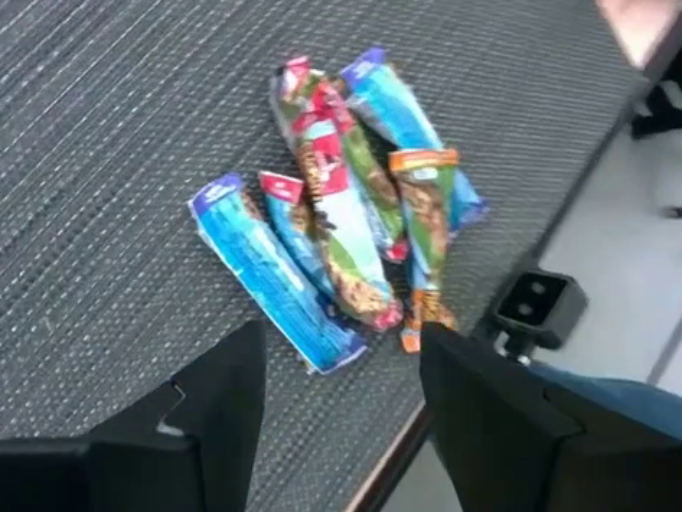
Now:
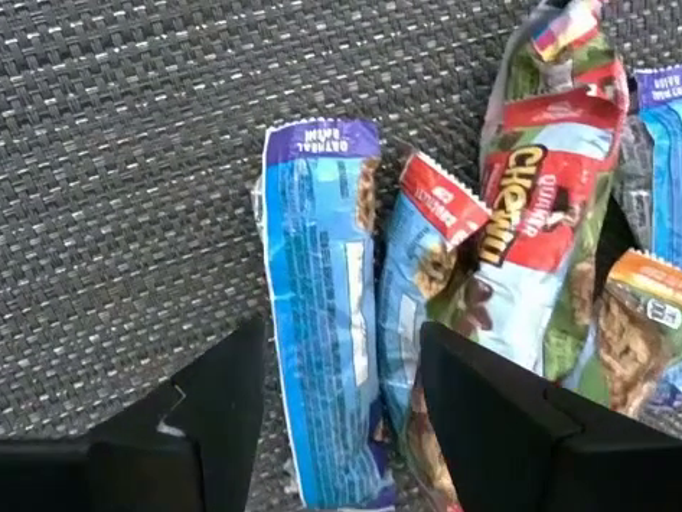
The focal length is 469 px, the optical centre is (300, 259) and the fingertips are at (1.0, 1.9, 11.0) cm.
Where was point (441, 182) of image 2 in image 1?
[277, 179]
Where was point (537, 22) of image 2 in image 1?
[276, 86]
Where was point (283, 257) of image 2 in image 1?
[229, 253]
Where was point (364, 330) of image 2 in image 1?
[287, 264]
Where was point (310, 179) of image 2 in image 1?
[220, 213]
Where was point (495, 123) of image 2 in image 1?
[290, 135]
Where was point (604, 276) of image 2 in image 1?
[389, 172]
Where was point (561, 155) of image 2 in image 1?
[318, 139]
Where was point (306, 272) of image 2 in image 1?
[243, 253]
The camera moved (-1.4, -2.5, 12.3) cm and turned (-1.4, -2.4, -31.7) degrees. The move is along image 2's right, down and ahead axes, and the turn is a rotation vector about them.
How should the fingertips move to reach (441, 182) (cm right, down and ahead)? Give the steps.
In image 1: (277, 179)
Lens distortion: small
Corrected for the turn = (277, 179) rotated by (1.4, 2.4, 31.7) degrees = (344, 173)
Disparity in x = 344 - 441 = -97 px
Pixels from centre = 344 - 300 = 44 px
Depth = (focal length * move right - pixels from centre * move ahead) / disparity = (469 * (-1.4) - 44 * 12.3) / (-97) = (-656.6 - 541.2) / (-97) = -1197.8 / (-97) = 12.3 cm
Right of the camera = (x - centre x) * depth / focal length = (441 - 300) * 12.3 / 469 = 3.7 cm
Down from the camera = (y - centre y) * depth / focal length = (182 - 259) * 12.3 / 469 = -2.0 cm
Offset = (right, down, depth) - fingertips = (3.7, -2.0, 12.3) - (1.0, 1.9, 11.0) = (2.7, -3.9, 1.3) cm
Would closing now pinch that exact spot? no
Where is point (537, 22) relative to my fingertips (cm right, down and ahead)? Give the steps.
In image 1: (276, 86)
Lens distortion: small
Corrected for the turn = (276, 86) rotated by (1.4, 2.4, 31.7) degrees = (393, 92)
Disparity in x = 393 - 537 = -144 px
Pixels from centre = 393 - 300 = 93 px
Depth = (focal length * move right - pixels from centre * move ahead) / disparity = (469 * (-1.4) - 93 * 12.3) / (-144) = (-656.6 - 1143.9) / (-144) = -1800.5 / (-144) = 12.5 cm
Right of the camera = (x - centre x) * depth / focal length = (537 - 300) * 12.5 / 469 = 6.3 cm
Down from the camera = (y - centre y) * depth / focal length = (22 - 259) * 12.5 / 469 = -6.3 cm
Offset = (right, down, depth) - fingertips = (6.3, -6.3, 12.5) - (1.0, 1.9, 11.0) = (5.3, -8.2, 1.5) cm
Would closing now pinch that exact spot? no
